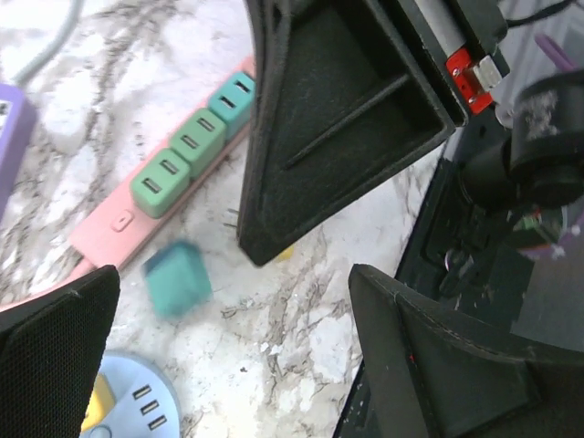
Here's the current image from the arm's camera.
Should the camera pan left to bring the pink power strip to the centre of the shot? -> Yes.
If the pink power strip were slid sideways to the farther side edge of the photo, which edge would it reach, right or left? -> Right.
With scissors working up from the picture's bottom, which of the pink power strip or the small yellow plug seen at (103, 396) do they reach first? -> The small yellow plug.
